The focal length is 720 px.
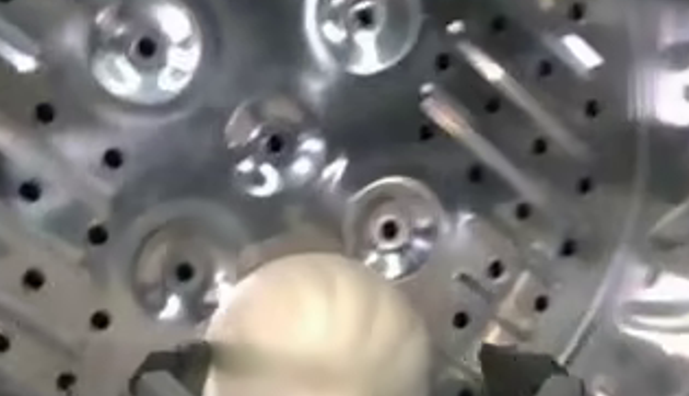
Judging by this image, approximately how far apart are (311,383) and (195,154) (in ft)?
0.27

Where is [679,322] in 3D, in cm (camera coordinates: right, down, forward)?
(10.9, 4.0, 23.7)

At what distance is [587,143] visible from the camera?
26.9cm

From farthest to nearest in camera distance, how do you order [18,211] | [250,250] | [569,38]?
[569,38], [250,250], [18,211]

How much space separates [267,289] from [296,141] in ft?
0.17

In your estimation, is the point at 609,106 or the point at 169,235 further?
the point at 609,106

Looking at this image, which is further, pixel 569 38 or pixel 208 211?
pixel 569 38

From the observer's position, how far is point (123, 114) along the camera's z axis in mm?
220

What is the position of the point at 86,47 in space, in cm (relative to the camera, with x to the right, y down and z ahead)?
(-7.9, -4.6, 21.4)

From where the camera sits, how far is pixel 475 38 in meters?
0.25

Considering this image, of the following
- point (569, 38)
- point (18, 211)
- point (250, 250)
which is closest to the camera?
point (18, 211)

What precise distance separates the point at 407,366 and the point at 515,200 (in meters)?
0.07

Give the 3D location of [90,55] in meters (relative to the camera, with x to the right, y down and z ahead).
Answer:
(-0.077, -0.043, 0.214)

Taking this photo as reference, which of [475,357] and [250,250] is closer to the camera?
[250,250]

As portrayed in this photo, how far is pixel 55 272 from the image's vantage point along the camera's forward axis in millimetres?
222

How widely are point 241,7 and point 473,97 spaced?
0.283 feet

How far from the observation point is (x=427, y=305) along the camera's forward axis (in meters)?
0.26

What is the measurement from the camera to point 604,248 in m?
0.27

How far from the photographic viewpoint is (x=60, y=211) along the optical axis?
22.0cm

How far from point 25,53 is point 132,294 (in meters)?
0.08

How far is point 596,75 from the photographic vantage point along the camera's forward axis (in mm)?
265

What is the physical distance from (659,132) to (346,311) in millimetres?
129

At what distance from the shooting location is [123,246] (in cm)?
22.6
